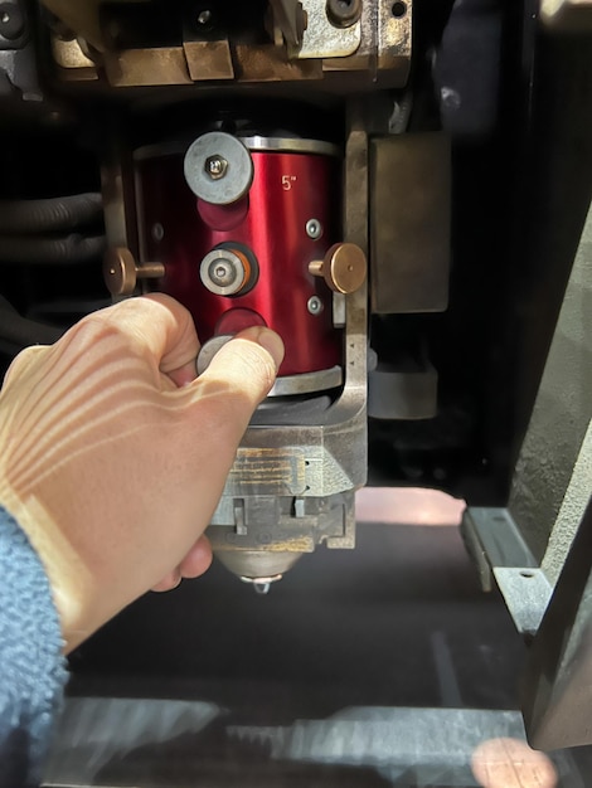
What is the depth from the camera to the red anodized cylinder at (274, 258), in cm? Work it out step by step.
Edge pixels: (282, 138), (282, 376)
Actual size parallel to the image plane ≈ 9.0 cm
Size in pixels = 376 - 138 = 238 px
Focal length ≈ 560 px
Depth = focal length × actual size / size in pixels = 560 × 9.0 / 238 = 21.2 cm
